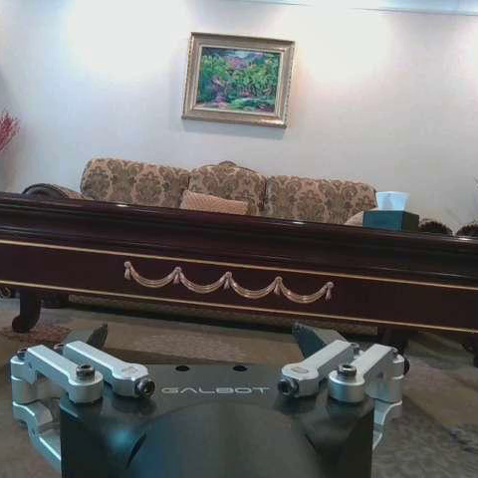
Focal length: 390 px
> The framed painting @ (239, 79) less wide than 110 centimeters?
Yes.
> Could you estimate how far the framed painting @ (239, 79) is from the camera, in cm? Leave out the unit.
296.9
